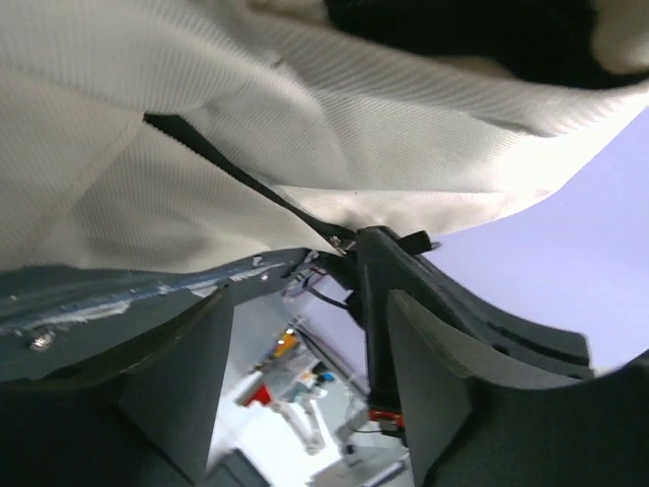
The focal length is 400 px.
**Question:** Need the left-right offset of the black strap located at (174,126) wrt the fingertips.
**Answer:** left 3.4 cm

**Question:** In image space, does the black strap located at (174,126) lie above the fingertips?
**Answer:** yes

